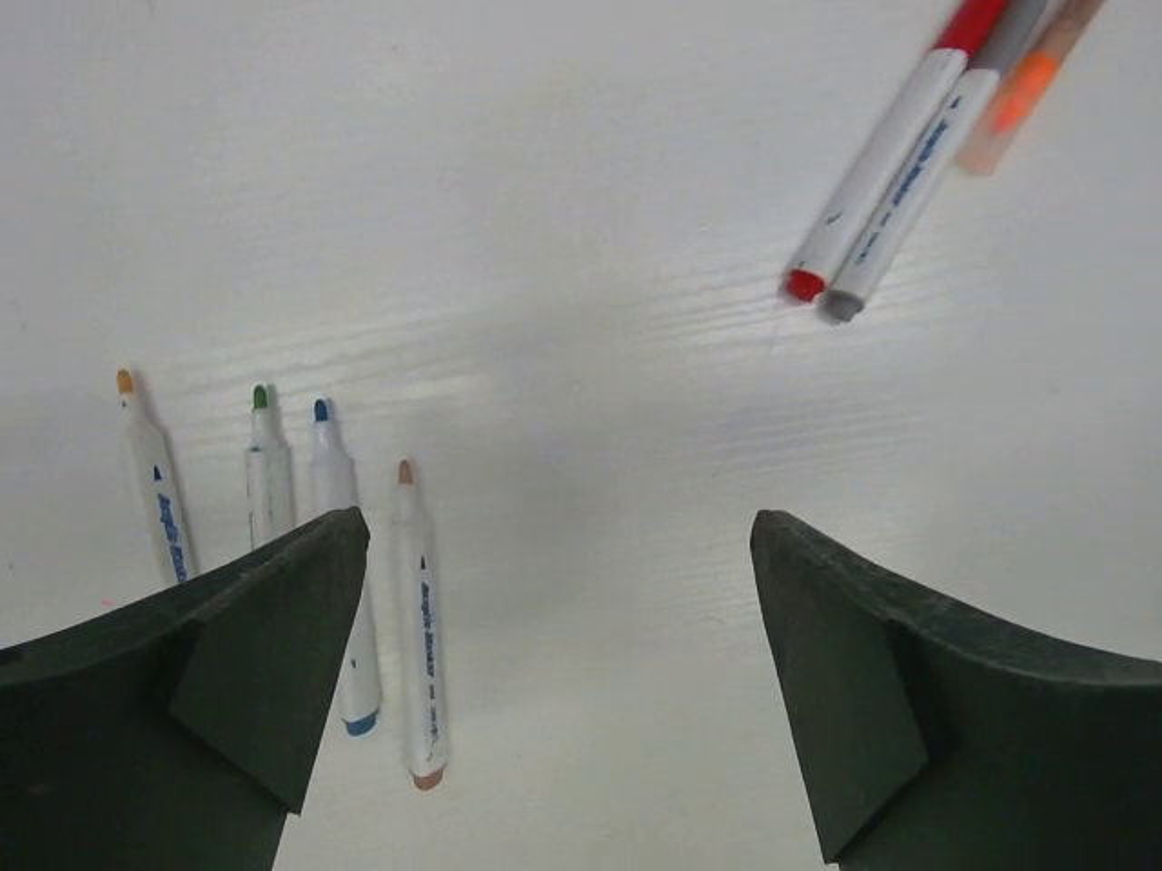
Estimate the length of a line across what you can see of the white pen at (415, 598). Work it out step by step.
Real size ≈ 11.6 cm
Opposite edges: (405, 461), (430, 789)
Size in pixels = √((430 − 405)² + (789 − 461)²) = 329 px
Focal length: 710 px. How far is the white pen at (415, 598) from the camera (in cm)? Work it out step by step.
Distance from the camera = focal length × real size / size in pixels = 710 × 11.6 / 329 = 25.0 cm
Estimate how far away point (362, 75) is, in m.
0.222
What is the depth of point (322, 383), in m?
0.231
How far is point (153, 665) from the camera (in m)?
0.076
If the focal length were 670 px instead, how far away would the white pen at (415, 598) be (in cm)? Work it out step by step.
Distance from the camera = focal length × real size / size in pixels = 670 × 11.6 / 329 = 23.6 cm
